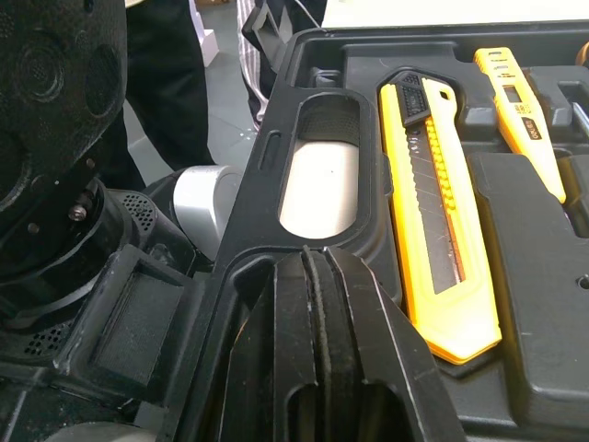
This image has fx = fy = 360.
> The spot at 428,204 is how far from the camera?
Roughly 12.8 centimeters
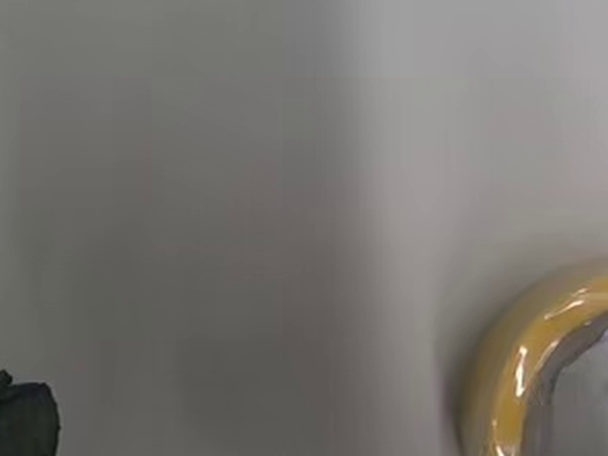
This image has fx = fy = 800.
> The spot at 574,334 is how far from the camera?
Roughly 9.9 centimeters
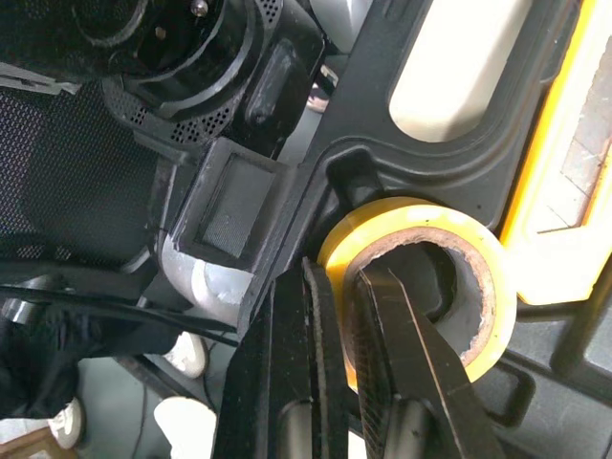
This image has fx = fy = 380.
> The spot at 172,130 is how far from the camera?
Roughly 21.6 centimeters
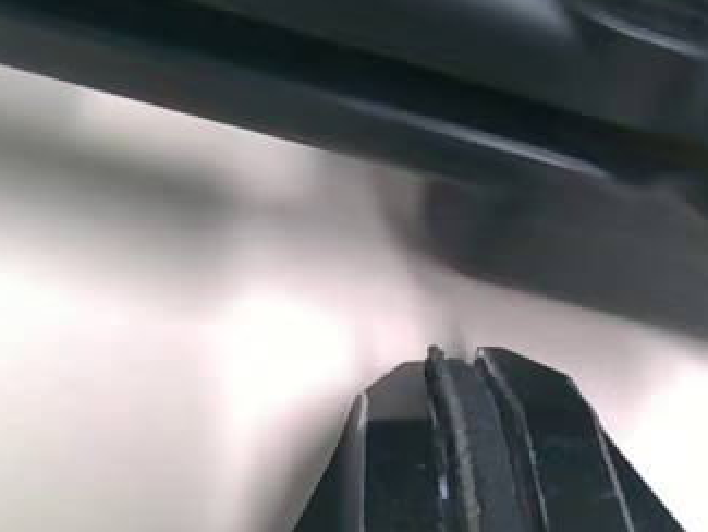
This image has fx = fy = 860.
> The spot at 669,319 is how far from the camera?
Roughly 10.7 centimeters
